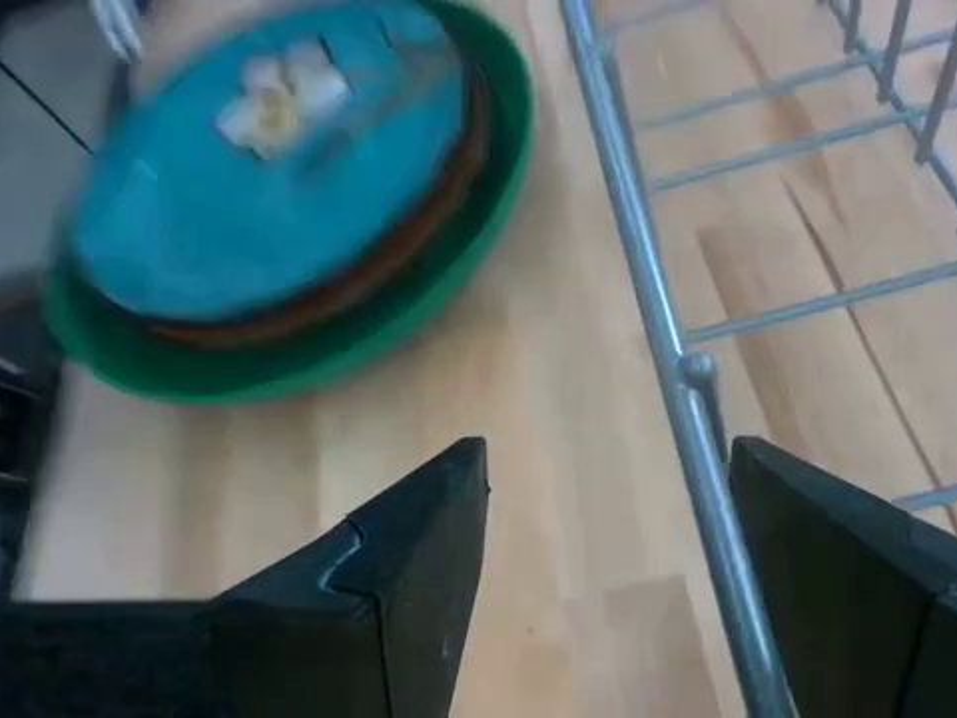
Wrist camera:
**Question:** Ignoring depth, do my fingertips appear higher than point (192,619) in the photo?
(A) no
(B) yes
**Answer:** B

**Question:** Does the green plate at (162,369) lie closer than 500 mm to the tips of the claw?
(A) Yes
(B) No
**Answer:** A

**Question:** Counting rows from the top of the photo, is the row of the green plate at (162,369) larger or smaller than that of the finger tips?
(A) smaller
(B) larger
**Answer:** A

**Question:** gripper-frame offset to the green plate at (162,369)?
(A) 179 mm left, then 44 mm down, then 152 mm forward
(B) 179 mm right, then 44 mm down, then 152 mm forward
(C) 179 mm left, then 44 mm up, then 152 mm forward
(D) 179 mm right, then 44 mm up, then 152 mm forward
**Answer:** A

